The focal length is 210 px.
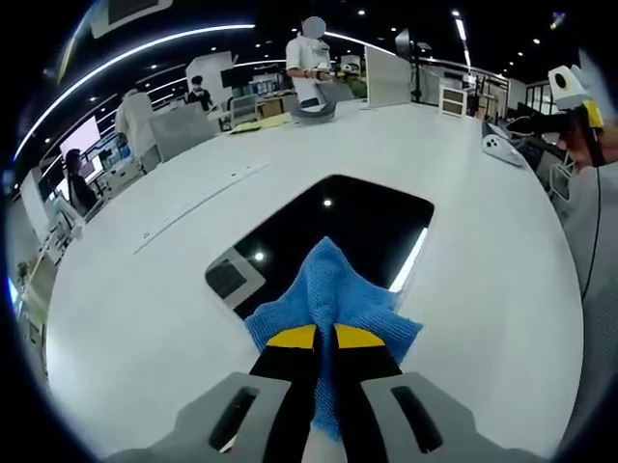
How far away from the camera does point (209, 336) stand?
5.19 inches

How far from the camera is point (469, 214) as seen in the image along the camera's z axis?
0.207 m

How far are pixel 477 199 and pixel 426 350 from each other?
9.41 inches

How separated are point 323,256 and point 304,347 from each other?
0.079 meters

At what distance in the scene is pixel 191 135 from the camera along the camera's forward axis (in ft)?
3.726

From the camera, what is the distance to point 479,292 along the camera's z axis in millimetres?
132

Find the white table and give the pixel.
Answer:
[145,309]

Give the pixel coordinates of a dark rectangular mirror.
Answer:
[338,231]

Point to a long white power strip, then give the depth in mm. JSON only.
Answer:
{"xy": [208, 198], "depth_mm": 300}

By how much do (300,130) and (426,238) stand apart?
0.529 meters

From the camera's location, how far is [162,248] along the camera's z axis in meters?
0.219

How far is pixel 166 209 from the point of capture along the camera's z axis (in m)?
0.300

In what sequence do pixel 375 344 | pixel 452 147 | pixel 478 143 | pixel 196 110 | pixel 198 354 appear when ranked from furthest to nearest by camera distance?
pixel 196 110, pixel 478 143, pixel 452 147, pixel 198 354, pixel 375 344

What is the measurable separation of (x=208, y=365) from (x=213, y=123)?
9.394 feet

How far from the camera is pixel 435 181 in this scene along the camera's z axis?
269 millimetres

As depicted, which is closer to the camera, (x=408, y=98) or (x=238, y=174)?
(x=238, y=174)

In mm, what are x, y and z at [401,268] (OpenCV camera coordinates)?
(68, 27, 160)

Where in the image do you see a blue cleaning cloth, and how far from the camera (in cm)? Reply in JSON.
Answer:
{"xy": [333, 289], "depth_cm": 13.4}

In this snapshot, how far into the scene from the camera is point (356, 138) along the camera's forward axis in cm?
45.1

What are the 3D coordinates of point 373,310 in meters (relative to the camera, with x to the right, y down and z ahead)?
(0.034, 0.047, 0.122)
